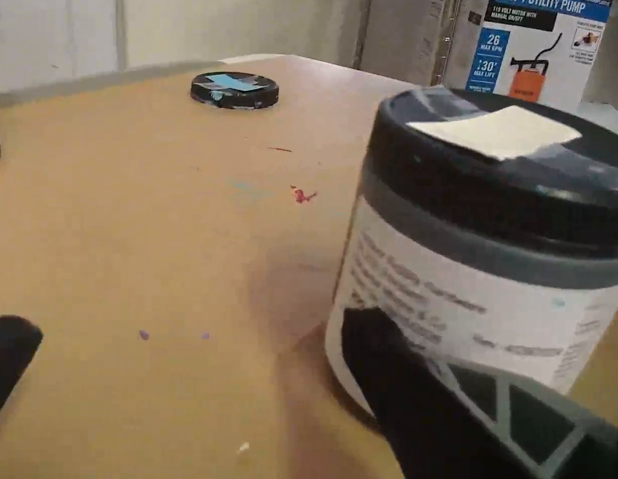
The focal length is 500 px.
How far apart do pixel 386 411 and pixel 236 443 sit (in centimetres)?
4.7

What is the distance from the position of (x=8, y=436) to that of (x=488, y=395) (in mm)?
112

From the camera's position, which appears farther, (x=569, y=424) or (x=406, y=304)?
(x=406, y=304)

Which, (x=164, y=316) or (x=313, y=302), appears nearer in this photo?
(x=164, y=316)

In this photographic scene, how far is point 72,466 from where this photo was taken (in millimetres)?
111

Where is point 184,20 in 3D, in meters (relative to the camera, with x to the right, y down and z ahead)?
(-0.263, -0.496, 1.050)

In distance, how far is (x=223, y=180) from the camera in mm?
260

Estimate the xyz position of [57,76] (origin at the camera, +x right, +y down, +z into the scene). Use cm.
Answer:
(-61.0, -41.1, 110.2)

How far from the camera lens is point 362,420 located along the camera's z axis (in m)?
0.14

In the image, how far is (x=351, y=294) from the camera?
0.14 m

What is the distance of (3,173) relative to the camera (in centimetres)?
22.7

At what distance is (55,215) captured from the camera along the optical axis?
0.668 ft

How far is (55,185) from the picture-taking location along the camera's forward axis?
0.23 meters

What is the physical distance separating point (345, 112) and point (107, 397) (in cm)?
31.2

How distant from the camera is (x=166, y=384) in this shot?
140 millimetres

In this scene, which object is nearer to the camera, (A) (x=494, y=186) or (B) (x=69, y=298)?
(A) (x=494, y=186)

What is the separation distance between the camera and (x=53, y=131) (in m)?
0.28

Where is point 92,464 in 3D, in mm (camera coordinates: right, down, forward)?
(-51, 57, 113)

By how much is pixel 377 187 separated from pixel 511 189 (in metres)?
0.03

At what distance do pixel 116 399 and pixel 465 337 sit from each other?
3.60 inches

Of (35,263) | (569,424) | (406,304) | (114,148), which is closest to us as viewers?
(569,424)

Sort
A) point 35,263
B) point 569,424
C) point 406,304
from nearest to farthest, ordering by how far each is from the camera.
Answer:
point 569,424
point 406,304
point 35,263

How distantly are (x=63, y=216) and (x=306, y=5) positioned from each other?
101.6cm
